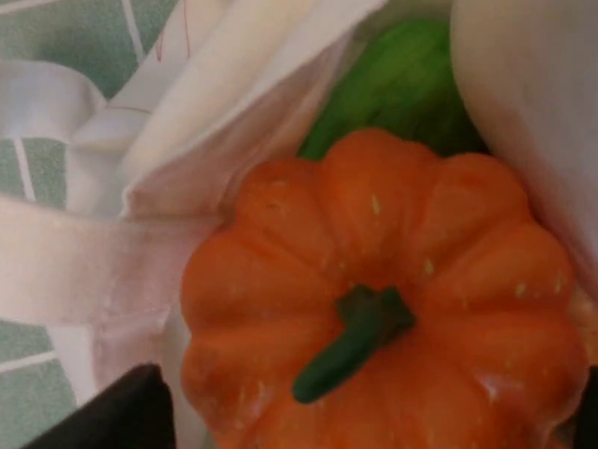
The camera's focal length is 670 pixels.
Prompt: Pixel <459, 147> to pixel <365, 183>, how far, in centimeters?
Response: 4.8

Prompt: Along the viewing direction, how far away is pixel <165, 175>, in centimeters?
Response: 14.0

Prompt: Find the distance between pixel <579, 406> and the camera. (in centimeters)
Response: 11.1

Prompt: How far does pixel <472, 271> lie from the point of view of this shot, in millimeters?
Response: 115

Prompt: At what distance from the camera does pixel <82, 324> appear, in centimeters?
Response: 14.2

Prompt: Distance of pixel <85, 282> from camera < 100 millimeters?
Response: No.

